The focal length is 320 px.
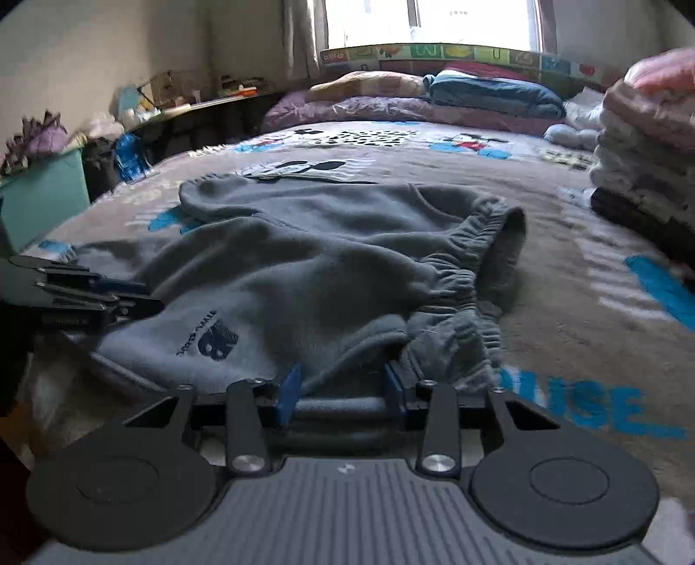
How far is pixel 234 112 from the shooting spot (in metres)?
1.917

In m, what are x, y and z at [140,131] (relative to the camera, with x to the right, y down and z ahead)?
(-0.997, -0.799, 1.199)

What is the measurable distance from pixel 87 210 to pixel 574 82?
2.004 m

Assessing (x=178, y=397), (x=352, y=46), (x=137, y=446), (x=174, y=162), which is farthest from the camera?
(x=352, y=46)

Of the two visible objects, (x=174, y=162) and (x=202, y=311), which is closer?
(x=202, y=311)

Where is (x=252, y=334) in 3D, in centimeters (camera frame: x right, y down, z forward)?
(-5.1, 2.1, 17.2)

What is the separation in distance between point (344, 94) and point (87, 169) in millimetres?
1213

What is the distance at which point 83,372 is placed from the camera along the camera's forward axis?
6.85 inches

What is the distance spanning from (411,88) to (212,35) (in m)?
1.664

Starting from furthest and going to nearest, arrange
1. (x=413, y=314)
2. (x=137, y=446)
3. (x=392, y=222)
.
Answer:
(x=392, y=222) > (x=413, y=314) > (x=137, y=446)

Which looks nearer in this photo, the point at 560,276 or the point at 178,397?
the point at 178,397

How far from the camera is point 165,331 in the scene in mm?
175

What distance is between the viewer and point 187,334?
173 mm

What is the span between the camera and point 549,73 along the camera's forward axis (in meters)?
1.076

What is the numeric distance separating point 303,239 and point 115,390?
154 mm

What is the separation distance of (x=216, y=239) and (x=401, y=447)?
19.4 centimetres

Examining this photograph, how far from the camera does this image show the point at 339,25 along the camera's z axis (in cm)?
140.3

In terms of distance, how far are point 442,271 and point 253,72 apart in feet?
7.225

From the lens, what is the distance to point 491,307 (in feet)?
0.630

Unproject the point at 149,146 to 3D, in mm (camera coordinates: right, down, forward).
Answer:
(-960, -733, 1259)

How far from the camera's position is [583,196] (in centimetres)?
38.2

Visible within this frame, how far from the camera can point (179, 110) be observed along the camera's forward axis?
1128 mm

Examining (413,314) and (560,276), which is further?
(560,276)
